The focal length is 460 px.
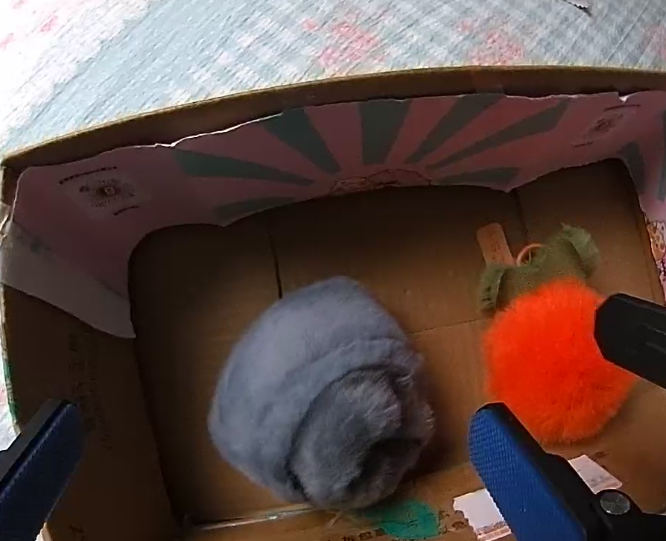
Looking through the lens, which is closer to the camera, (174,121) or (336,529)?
(174,121)

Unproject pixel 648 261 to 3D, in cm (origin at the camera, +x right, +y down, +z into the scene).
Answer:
(19.0, -0.6, 22.7)

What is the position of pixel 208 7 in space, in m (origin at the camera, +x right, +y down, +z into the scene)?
(-0.075, -0.168, 0.250)

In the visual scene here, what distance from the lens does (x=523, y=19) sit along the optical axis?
0.257 m

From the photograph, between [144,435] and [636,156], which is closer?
[144,435]

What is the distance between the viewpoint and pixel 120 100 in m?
0.238

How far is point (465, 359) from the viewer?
8.65 inches

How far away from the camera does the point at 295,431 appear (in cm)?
14.4

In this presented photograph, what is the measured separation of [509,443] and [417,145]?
0.404 feet

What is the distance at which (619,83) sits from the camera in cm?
14.9

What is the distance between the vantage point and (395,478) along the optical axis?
0.172 meters

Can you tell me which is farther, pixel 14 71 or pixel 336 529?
pixel 14 71

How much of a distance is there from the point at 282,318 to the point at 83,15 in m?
0.256

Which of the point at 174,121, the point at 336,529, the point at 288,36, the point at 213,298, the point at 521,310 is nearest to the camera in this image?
the point at 174,121

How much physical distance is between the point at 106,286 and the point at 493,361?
0.171 metres

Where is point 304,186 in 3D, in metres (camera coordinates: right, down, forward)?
(-0.012, -0.038, 0.203)

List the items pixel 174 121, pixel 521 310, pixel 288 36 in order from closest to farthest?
pixel 174 121, pixel 521 310, pixel 288 36

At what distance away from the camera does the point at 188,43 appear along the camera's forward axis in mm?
246

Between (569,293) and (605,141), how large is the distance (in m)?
0.086

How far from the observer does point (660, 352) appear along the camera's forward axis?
0.285 ft

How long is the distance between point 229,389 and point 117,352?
6.2cm

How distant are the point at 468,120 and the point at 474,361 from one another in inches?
4.62

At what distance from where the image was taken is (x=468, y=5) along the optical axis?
25.8 cm
